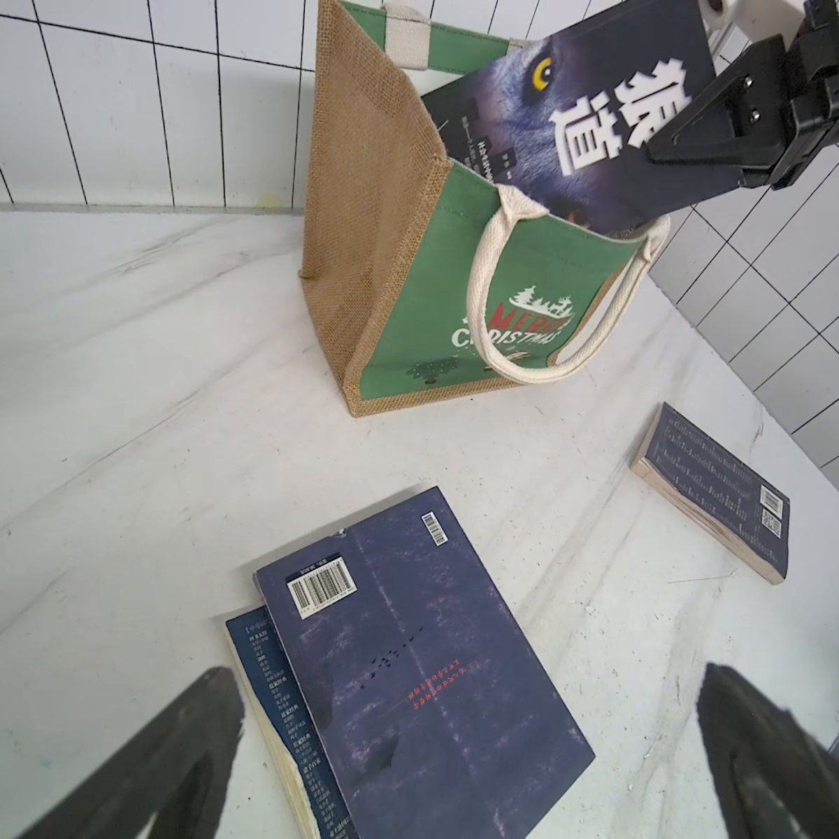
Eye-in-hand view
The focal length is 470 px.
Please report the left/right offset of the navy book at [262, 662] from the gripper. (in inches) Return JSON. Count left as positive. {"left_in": 4.7}
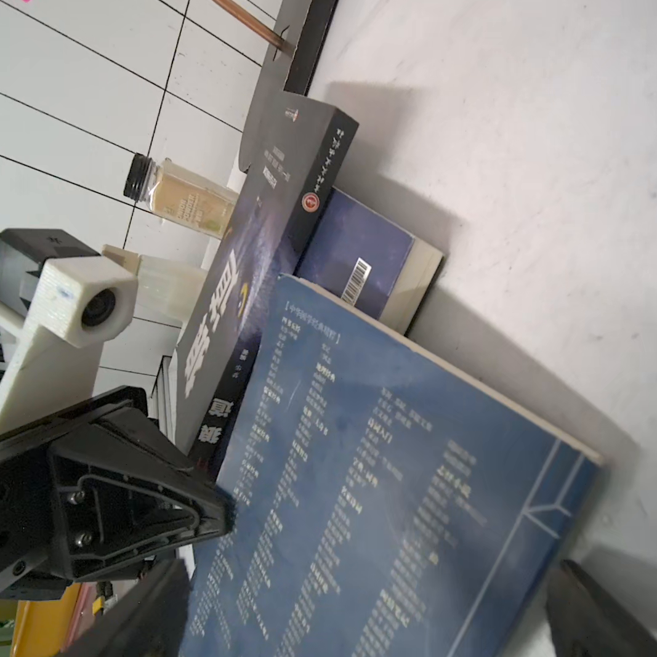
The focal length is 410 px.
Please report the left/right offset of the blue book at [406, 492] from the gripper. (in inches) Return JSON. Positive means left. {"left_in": -0.4}
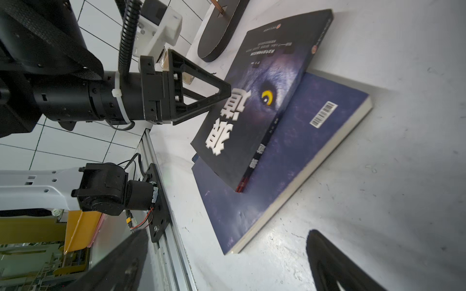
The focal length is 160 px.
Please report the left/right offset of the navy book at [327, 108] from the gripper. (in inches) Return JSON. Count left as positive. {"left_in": -3.6}
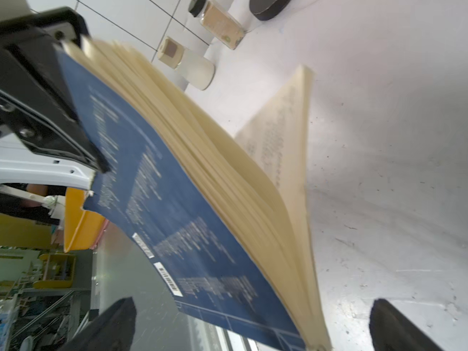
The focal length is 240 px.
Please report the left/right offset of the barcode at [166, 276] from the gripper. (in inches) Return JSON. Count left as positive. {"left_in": 2.6}
